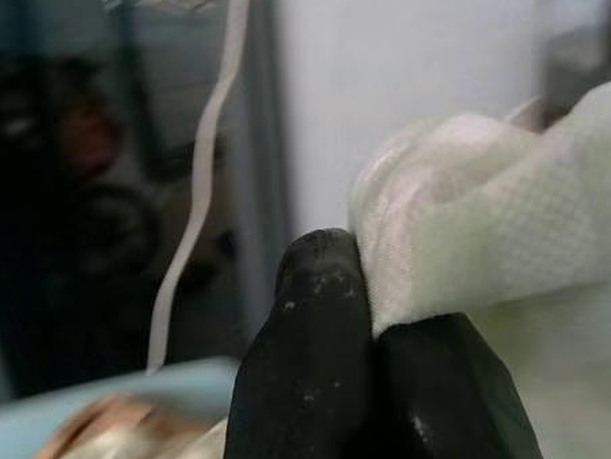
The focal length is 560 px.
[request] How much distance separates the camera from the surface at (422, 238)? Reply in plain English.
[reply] 2.5 inches or so.
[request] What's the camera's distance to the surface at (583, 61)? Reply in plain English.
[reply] Somewhere near 20.1 inches.
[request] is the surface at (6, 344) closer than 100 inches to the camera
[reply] Yes.
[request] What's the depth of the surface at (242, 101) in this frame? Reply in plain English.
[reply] The surface at (242, 101) sits about 28.9 inches away.
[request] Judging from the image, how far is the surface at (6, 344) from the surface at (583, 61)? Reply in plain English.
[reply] 44.3 inches or so.
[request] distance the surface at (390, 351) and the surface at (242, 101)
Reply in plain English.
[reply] 27.8 inches
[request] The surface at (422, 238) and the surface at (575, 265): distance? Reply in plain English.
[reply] Around 0.7 inches, point to point.
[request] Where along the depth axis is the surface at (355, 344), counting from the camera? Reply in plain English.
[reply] The depth is 2.4 inches.
